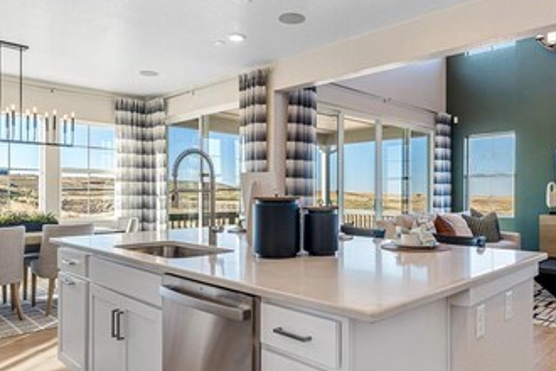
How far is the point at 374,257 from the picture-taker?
82.1 inches

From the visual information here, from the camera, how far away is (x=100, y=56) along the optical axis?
523 centimetres

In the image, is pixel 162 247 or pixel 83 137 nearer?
pixel 162 247

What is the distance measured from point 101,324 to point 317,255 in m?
1.28

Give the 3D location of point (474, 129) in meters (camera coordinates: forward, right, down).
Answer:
(7.72, 3.53, -1.00)

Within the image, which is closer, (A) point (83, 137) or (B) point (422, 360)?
(B) point (422, 360)

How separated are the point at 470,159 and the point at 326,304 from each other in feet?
24.4

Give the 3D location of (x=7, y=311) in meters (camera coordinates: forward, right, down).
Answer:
(4.67, -2.66, 1.26)

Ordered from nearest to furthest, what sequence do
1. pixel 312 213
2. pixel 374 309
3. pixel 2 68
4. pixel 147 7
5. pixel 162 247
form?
pixel 374 309
pixel 312 213
pixel 162 247
pixel 147 7
pixel 2 68

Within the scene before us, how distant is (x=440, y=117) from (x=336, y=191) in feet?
9.14

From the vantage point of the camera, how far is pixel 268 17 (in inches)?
158

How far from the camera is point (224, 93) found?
6190mm

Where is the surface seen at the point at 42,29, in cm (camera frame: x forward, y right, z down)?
(437, -213, -142)

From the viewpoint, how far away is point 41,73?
6.00m

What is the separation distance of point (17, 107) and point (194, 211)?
8.71ft

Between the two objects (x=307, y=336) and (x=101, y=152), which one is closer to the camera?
(x=307, y=336)

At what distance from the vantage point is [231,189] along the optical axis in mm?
6746

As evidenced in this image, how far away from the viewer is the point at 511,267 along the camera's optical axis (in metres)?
1.82

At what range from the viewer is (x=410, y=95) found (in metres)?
7.18

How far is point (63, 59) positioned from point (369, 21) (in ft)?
11.6

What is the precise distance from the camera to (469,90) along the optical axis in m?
7.77

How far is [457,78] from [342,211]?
137 inches

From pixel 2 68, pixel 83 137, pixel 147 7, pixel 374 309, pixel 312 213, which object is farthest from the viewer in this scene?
pixel 83 137
